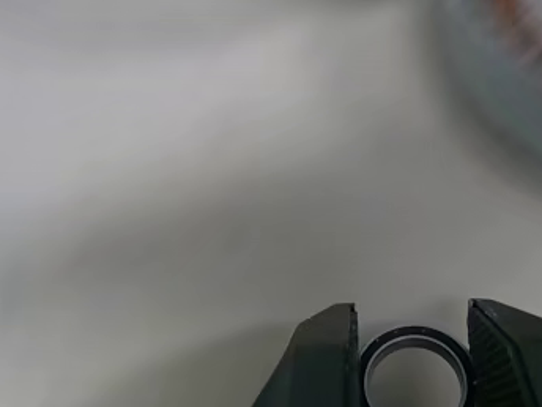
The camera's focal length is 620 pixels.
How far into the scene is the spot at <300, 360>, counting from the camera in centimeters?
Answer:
I'd say 7.4 cm.
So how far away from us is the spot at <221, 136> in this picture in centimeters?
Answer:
I'd say 14.1 cm.
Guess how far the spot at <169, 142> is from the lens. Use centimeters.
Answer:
Looks like 14.1 cm.
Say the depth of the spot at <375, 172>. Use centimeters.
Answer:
Roughly 13.3 cm from the viewpoint.
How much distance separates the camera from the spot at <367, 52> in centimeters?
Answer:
About 15.4 cm from the camera.
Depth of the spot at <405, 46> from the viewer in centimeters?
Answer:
The spot at <405, 46> sits about 15.5 cm away.
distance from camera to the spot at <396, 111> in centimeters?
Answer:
Its depth is about 14.3 cm.
